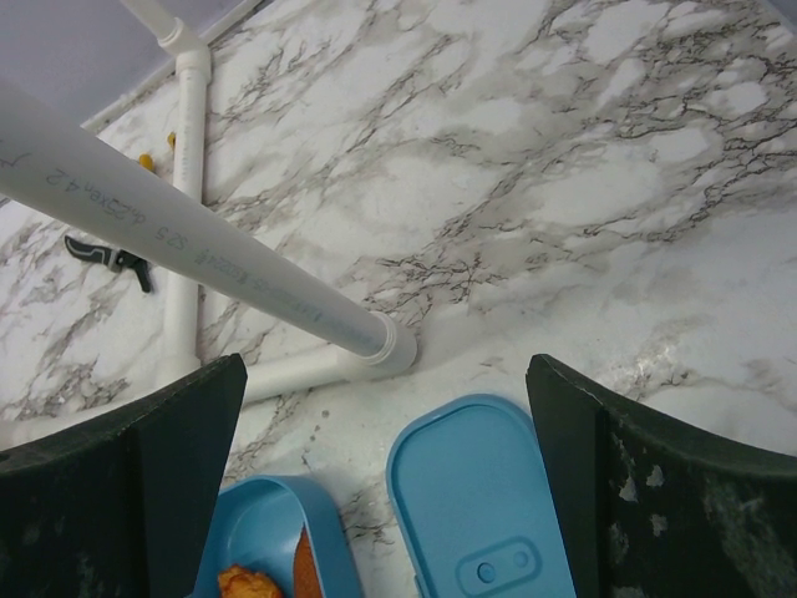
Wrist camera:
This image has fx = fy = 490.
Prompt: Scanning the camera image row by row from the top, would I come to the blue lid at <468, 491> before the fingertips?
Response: Nope.

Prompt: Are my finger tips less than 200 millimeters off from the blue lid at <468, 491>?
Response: Yep.

